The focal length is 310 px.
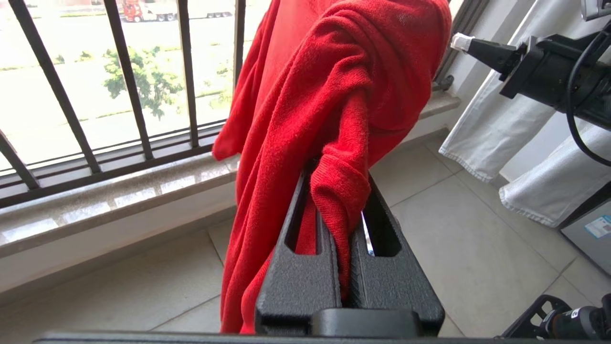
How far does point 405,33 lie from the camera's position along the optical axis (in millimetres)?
128

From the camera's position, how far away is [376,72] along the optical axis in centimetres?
13.3

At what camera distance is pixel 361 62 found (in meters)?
0.129

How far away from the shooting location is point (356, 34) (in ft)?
0.419

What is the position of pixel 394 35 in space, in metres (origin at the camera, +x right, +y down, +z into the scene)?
(0.038, -0.058, 0.127)

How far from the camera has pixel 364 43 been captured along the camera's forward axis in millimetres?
129

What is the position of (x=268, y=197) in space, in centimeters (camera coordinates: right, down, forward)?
(-1.5, 0.9, 13.4)

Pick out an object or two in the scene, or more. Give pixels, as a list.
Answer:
- red cloth (341, 191)

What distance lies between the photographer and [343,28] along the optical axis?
0.128m

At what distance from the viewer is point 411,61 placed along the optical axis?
0.131 m

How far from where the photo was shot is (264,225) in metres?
0.137
